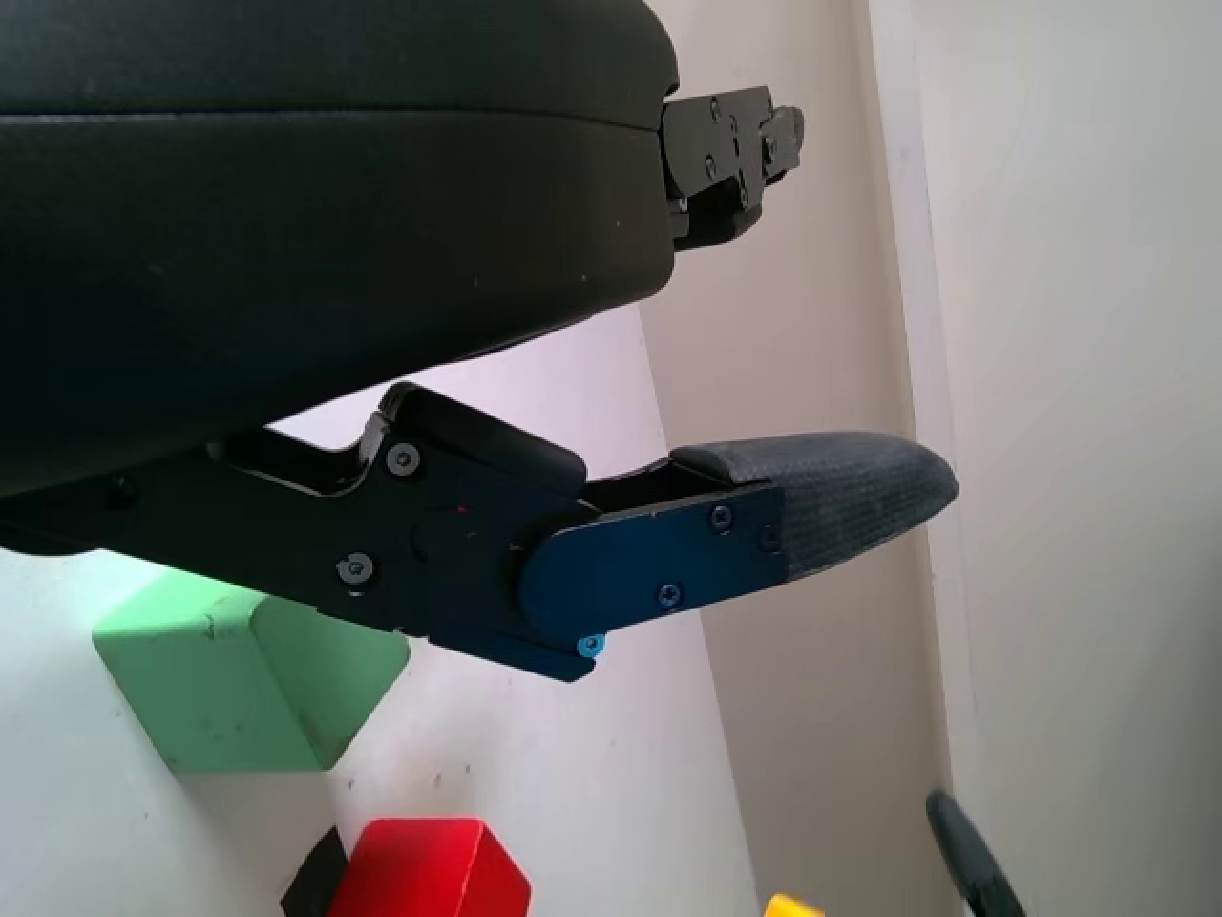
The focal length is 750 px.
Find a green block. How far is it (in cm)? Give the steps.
Location: (239, 661)
Endpoints: (96, 648), (363, 721)
Apparent size = √((363 − 96)² + (721 − 648)²) = 277 px
Real size ≈ 6.4 cm
Depth = focal length × real size / apparent size = 750 × 6.4 / 277 = 17.3 cm
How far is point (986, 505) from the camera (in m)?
0.68
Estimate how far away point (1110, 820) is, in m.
0.77
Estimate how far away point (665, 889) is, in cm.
53.1
